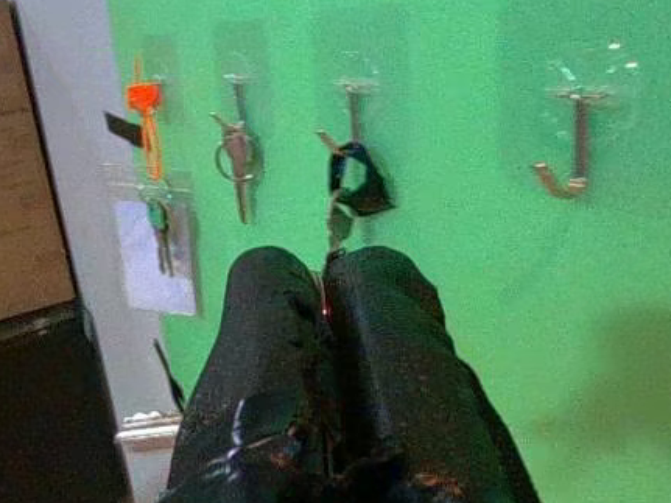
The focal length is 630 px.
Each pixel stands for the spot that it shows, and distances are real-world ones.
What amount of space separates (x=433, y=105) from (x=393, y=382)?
13.9cm

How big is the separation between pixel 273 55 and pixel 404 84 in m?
0.078

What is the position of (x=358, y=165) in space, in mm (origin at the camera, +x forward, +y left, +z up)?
(223, -8, 30)

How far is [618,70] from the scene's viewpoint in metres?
0.145

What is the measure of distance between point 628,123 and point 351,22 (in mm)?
101

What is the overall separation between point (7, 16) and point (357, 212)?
0.620 m

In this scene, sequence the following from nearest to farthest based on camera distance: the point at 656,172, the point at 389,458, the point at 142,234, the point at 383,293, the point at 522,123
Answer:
the point at 389,458 → the point at 383,293 → the point at 656,172 → the point at 522,123 → the point at 142,234

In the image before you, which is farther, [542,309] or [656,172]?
[542,309]

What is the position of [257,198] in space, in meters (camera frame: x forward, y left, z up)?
(0.302, 0.038, 0.026)

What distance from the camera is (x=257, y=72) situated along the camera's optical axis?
0.879 ft

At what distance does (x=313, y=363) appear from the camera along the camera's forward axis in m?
0.071

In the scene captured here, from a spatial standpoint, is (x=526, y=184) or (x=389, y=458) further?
(x=526, y=184)

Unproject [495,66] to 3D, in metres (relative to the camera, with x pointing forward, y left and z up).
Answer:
(0.170, -0.042, 0.049)

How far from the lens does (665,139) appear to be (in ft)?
0.465

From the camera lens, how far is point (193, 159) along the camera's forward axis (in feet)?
1.144

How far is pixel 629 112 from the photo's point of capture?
0.478ft

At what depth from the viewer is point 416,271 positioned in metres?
0.098

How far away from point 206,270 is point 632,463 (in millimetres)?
262

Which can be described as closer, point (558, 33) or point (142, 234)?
point (558, 33)

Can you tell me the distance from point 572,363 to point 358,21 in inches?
4.90

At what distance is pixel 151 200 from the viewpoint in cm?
36.3

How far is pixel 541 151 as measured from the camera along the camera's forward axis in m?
0.167

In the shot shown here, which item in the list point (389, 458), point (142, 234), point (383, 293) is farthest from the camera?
point (142, 234)
